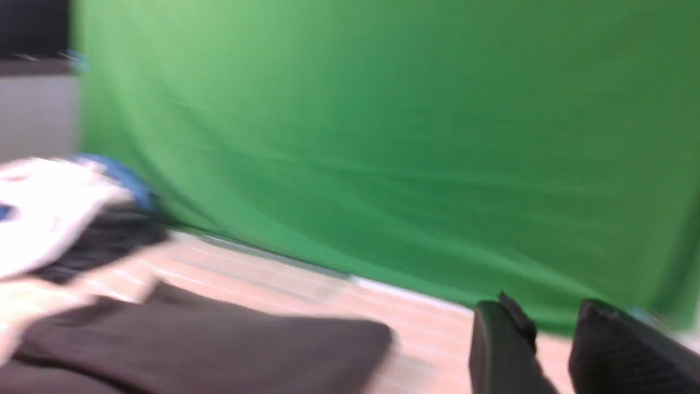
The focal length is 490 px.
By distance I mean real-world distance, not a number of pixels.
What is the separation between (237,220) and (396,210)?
0.274 meters

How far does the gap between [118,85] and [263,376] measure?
592 mm

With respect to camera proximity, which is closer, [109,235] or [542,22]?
[542,22]

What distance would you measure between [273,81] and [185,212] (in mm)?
293

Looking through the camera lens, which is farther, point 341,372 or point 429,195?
point 429,195

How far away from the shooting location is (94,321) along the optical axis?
0.564 metres

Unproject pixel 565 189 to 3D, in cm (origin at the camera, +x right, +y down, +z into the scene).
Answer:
(25.9, -2.1, 62.9)

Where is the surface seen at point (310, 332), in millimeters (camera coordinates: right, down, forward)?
(-58, 147, 579)

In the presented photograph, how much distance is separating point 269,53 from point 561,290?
20.66 inches

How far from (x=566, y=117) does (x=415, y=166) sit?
0.651 feet

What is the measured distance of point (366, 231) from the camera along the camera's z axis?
0.742 m

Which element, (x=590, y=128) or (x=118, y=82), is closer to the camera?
(x=590, y=128)

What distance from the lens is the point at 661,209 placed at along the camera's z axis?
0.603 m

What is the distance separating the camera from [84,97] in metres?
0.878

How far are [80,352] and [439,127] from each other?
1.600 feet

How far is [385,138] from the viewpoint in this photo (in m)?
0.689

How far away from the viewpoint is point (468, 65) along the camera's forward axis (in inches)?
24.49

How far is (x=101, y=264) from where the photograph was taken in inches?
28.77

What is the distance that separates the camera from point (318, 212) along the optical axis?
76.4 centimetres

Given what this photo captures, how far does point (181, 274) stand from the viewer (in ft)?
2.461

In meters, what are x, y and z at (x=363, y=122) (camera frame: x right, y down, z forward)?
(0.005, -0.117, 0.694)
